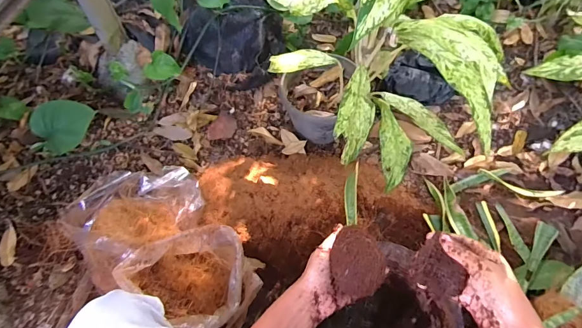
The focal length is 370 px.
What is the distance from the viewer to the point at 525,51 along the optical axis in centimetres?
117.8

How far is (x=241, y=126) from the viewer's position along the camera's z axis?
3.714 ft

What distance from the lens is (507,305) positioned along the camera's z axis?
1.255 ft

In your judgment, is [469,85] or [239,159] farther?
[239,159]

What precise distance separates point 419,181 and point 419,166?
5.3cm

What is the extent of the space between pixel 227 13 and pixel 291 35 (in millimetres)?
230

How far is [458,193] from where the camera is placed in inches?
40.55

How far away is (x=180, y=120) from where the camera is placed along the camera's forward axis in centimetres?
111.8

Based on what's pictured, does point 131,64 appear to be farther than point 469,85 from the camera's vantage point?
Yes

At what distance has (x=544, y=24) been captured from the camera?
1.173 meters

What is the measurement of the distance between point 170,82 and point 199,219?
459 millimetres

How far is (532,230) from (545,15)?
0.675 meters

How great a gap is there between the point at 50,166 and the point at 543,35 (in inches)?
59.56

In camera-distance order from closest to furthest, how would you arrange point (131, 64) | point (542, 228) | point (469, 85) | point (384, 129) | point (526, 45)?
1. point (469, 85)
2. point (384, 129)
3. point (542, 228)
4. point (131, 64)
5. point (526, 45)

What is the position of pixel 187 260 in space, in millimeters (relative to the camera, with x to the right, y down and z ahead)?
(-230, 212, 809)

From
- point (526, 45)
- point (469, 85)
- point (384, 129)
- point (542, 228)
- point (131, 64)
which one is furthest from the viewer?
point (526, 45)

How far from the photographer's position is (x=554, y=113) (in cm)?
109.2

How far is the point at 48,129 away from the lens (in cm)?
88.8

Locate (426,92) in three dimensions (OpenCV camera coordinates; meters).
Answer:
(0.385, -0.206, 1.081)

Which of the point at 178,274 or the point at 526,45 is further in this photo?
the point at 526,45

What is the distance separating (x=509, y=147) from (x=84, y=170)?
120.7 centimetres

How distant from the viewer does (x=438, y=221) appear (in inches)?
38.28

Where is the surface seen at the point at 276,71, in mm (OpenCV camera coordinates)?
(-39, -244, 964)
